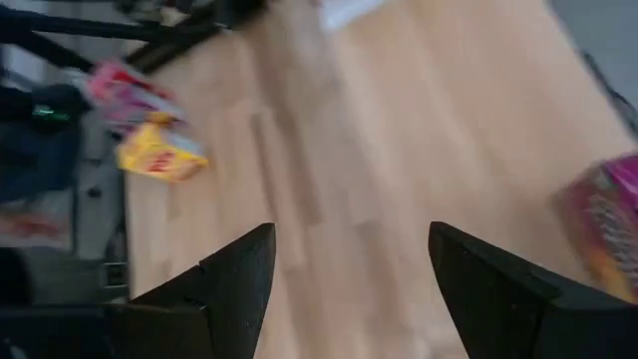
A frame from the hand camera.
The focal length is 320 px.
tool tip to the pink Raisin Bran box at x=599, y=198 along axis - 6 centimeters
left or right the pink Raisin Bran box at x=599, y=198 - right
